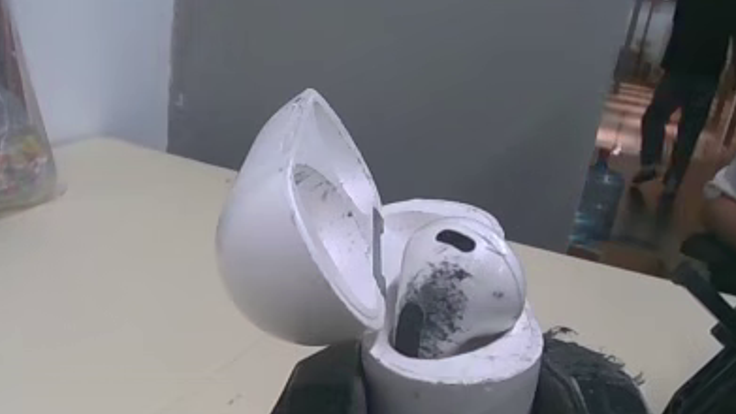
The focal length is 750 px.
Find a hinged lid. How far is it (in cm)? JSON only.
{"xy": [290, 228], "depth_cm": 7.8}
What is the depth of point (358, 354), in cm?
8.2
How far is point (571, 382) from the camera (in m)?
0.077
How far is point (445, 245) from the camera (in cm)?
8.2
